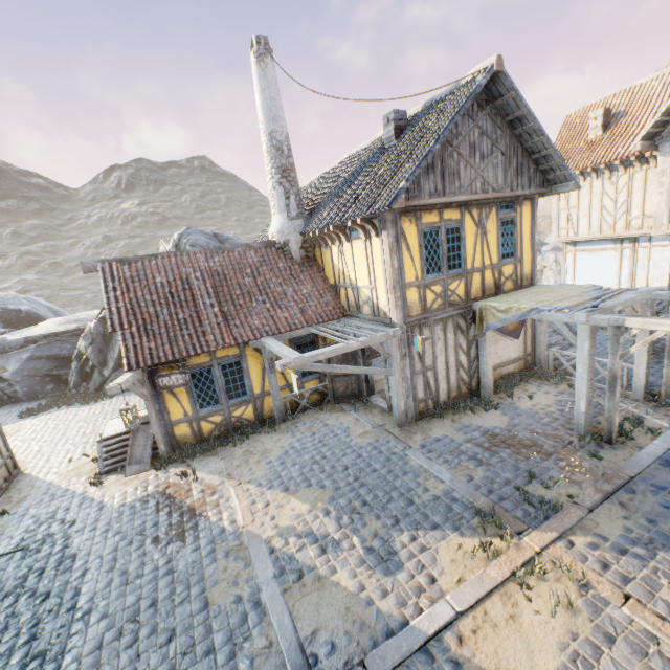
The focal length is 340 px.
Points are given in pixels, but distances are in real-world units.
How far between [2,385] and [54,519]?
13822 millimetres

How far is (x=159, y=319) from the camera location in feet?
31.4

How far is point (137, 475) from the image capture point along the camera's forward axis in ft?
30.0

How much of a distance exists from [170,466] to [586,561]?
948cm

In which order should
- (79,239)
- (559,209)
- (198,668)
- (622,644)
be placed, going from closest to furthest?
1. (622,644)
2. (198,668)
3. (559,209)
4. (79,239)

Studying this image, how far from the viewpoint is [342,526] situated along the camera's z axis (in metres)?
6.48

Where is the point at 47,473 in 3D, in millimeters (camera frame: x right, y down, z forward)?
(-8531, 4118, 9945)

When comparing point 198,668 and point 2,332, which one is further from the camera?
point 2,332

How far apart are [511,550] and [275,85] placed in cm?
1406

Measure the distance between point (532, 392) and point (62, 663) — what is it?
11.9 meters

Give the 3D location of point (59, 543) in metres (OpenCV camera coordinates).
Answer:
(-5.86, 4.44, 7.12)

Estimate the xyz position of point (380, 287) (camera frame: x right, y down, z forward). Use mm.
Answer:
(1253, -1311, 9219)

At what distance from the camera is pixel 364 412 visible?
10734mm

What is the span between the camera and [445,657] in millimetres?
4234

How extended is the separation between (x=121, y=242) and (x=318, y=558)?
78120 mm

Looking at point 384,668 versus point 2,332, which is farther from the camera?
point 2,332

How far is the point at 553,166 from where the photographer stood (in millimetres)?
9789

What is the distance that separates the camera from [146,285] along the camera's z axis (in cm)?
995

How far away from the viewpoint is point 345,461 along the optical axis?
8.45 m

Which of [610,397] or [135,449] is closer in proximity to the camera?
[610,397]

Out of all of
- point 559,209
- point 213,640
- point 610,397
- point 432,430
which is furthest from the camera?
point 559,209

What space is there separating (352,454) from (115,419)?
8.25 m

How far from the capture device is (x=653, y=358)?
1151 cm
